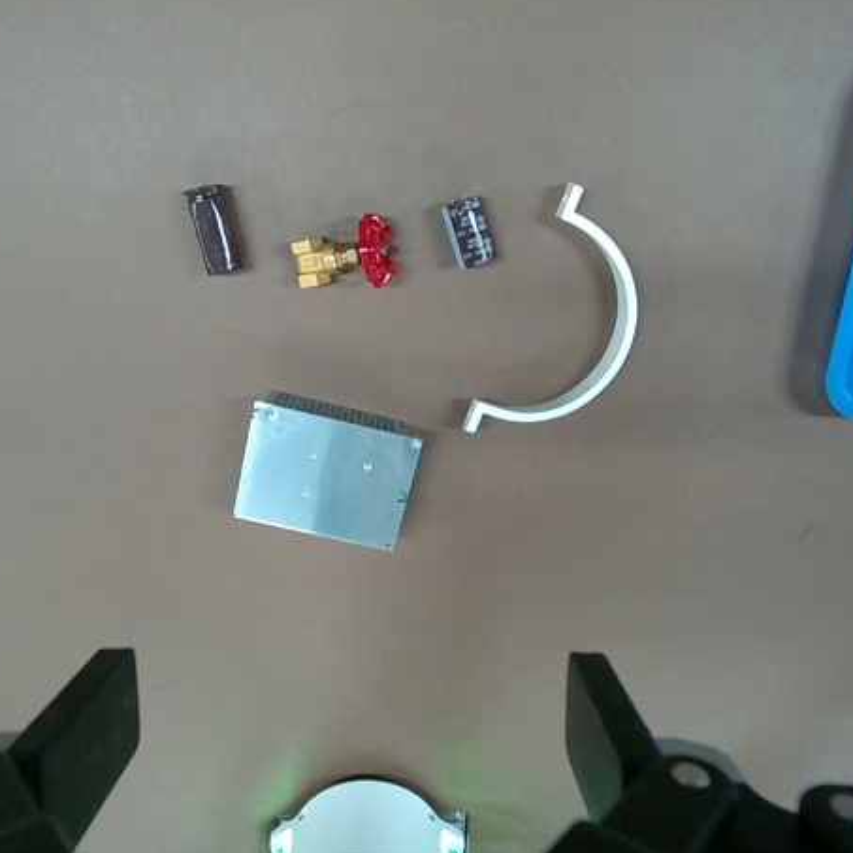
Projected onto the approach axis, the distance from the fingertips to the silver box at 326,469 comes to 39.7 centimeters.
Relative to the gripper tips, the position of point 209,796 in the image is lower.
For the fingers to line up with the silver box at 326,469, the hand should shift 4.5 centimeters to the left.
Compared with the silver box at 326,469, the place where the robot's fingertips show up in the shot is lower.
